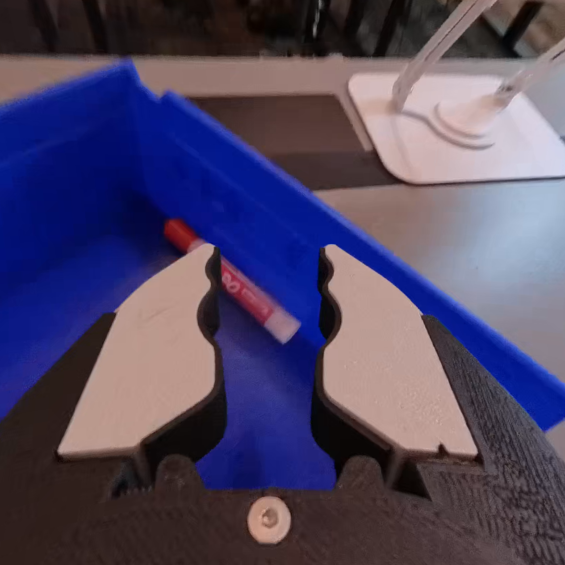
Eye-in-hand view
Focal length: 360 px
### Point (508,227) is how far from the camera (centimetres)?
33.6 centimetres

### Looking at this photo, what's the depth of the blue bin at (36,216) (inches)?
8.6 inches

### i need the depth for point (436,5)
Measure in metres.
2.173 metres

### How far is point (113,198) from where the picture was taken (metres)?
0.260 metres

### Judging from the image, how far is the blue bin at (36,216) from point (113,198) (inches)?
2.1 inches

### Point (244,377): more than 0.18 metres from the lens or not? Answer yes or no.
yes

